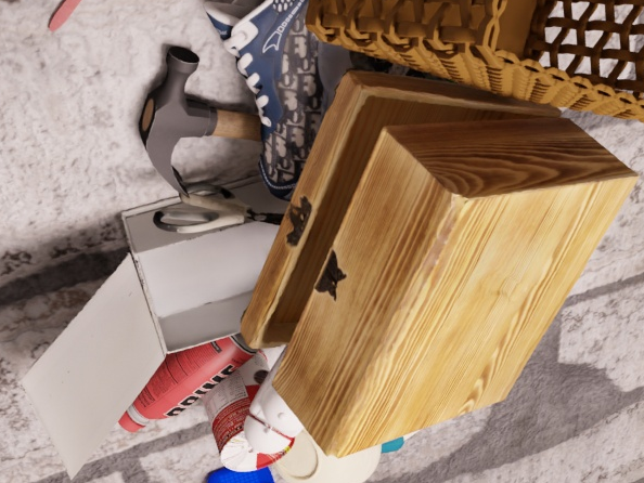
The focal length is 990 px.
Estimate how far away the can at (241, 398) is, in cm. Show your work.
Edges: (247, 360), (267, 467)
Real span ≈ 12.5 cm
Span in the image = √((267 - 247)² + (467 - 360)²) = 109 px
Depth = focal length · real span / span in the image = 990 · 12.5 / 109 = 113.5 cm
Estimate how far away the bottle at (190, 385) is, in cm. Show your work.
Edges: (120, 426), (237, 335)
Real span ≈ 16.4 cm
Span in the image = √((237 - 120)² + (426 - 335)²) = 148 px
Depth = focal length · real span / span in the image = 990 · 16.4 / 148 = 109.7 cm
